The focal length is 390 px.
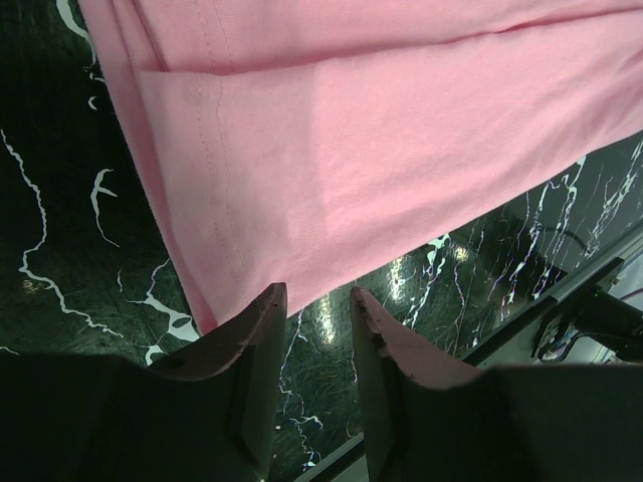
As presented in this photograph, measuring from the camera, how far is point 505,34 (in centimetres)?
18.3

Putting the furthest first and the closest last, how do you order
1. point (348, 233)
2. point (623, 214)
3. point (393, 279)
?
point (623, 214) > point (393, 279) > point (348, 233)

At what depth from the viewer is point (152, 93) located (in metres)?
0.106

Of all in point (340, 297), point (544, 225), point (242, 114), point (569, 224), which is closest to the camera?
point (242, 114)

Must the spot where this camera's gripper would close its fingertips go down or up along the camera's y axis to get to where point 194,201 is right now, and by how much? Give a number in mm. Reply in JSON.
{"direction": "up", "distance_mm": 34}

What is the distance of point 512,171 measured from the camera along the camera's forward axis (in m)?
0.235

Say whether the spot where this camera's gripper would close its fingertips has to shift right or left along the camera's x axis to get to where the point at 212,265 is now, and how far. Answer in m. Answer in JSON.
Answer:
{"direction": "left", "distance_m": 0.040}

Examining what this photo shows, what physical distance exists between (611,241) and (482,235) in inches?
13.44

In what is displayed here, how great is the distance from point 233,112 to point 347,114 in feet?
0.162

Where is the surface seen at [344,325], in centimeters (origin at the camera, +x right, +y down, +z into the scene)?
(1.3, 4.9, 23.5)

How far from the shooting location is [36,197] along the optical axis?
0.111 metres

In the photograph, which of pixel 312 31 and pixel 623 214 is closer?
pixel 312 31

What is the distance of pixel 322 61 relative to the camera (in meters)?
0.131

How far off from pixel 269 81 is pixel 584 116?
0.243 m

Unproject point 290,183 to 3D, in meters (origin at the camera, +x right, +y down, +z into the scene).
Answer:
(-0.013, -0.024, 0.153)

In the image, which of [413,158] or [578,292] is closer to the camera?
[413,158]

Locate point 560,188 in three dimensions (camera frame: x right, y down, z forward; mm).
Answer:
(199, -47, 326)

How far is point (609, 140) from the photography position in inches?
11.35

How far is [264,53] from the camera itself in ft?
0.405

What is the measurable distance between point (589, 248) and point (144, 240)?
19.56 inches

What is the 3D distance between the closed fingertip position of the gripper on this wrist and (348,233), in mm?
46

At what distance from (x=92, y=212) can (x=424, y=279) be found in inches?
8.01

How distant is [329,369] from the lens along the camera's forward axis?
0.811 ft

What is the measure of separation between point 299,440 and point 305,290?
144 mm

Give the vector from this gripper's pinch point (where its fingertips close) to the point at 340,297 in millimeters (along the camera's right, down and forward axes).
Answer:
(11, 10, 70)

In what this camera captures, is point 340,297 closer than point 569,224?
Yes

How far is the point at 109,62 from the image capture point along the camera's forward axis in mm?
103
